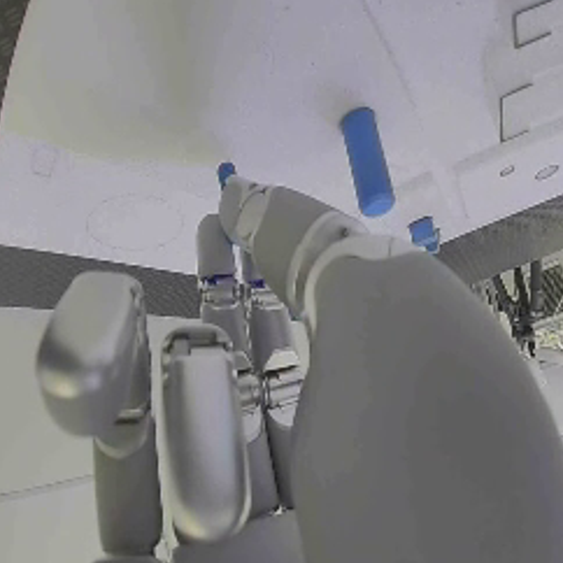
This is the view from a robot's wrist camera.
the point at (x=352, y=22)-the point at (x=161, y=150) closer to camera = point at (x=352, y=22)
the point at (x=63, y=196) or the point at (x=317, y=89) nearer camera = point at (x=317, y=89)
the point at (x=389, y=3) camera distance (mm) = 98
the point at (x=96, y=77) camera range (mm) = 106
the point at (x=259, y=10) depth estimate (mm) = 99
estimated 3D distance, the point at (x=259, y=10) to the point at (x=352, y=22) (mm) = 36
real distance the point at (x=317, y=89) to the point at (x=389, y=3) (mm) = 46
